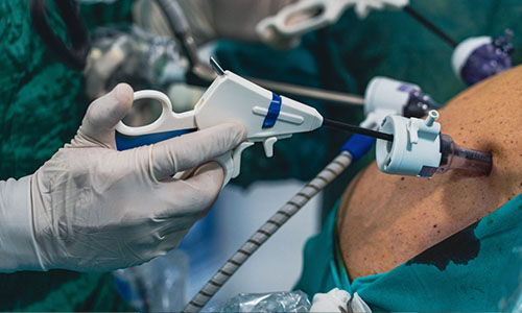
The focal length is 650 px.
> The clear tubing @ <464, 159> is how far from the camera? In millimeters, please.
599 millimeters
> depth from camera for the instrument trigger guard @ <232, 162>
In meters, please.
0.625 meters
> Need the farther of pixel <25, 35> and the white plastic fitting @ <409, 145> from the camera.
Pixel <25, 35>
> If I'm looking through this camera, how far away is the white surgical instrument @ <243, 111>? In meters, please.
0.592 meters
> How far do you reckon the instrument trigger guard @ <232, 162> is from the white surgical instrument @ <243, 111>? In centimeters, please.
5.8 centimeters
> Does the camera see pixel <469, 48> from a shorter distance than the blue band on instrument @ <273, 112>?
Nope
